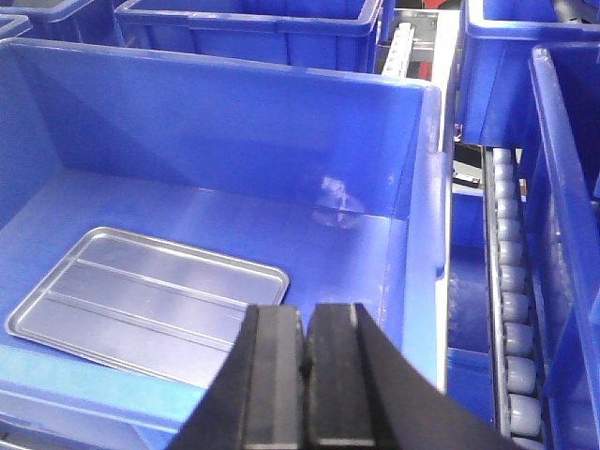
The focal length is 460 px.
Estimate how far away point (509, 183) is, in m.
0.599
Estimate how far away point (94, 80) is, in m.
0.528
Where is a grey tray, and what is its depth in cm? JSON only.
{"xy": [129, 300], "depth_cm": 46.6}
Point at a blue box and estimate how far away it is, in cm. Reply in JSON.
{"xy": [502, 28], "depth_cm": 53.1}
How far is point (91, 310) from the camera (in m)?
0.458
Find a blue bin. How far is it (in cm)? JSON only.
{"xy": [323, 35], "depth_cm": 59.9}
